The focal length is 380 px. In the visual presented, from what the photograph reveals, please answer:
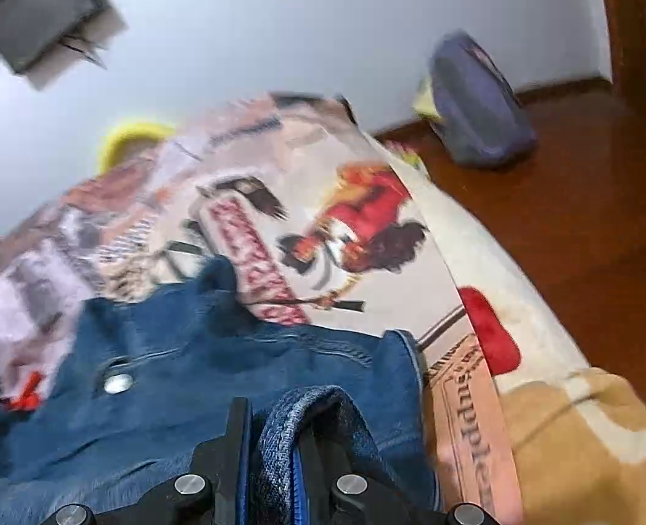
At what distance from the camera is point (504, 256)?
14.50 inches

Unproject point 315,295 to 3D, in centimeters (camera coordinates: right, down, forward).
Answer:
(-0.7, 3.1, 36.2)

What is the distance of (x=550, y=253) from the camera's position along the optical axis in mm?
887

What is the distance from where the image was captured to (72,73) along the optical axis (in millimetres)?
1006

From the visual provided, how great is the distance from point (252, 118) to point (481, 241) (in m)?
0.415

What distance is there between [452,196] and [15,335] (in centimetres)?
118.1

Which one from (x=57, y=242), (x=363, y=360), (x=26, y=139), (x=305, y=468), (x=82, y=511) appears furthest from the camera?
(x=26, y=139)

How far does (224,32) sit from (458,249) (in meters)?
1.143

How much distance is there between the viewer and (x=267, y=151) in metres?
0.519

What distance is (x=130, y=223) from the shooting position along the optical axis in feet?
1.846

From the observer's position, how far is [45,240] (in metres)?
0.551

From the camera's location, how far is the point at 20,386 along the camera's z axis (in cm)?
43.6

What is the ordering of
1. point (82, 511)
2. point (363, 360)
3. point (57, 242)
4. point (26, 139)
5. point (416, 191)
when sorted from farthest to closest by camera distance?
point (26, 139)
point (57, 242)
point (416, 191)
point (363, 360)
point (82, 511)

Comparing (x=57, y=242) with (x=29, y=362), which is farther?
(x=57, y=242)

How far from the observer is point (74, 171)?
1.240 m

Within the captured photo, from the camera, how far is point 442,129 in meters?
1.237

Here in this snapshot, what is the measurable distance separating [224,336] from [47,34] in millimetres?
1267

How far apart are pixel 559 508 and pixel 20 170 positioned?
175.8cm

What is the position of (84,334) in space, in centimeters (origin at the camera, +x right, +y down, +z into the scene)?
(-23.6, 6.7, 31.8)

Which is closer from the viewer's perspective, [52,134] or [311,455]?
[311,455]

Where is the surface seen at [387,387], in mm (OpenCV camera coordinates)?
(41, 74, 219)

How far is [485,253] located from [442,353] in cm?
14.8

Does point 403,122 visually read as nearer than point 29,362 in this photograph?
No
